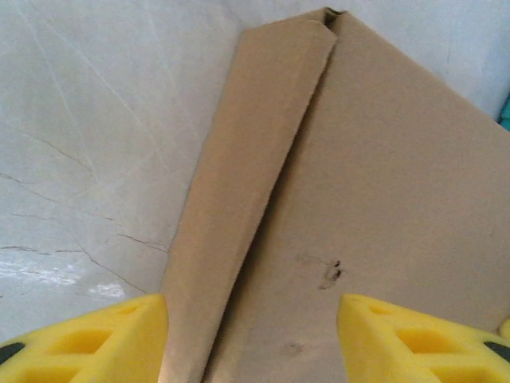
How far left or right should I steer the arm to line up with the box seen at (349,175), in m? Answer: right by 0.034 meters
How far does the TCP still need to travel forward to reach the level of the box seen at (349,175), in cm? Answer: 3.4 centimeters
